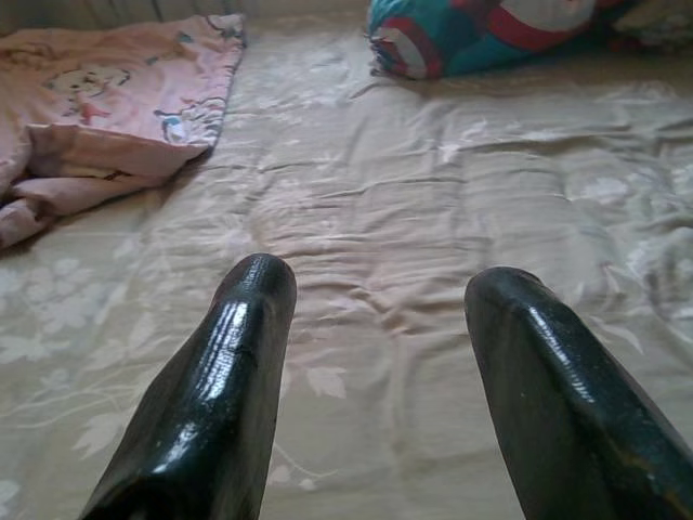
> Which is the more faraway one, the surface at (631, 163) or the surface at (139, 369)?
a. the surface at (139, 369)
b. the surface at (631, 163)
b
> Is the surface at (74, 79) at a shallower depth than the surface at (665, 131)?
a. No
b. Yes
a
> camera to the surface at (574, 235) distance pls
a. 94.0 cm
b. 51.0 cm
b
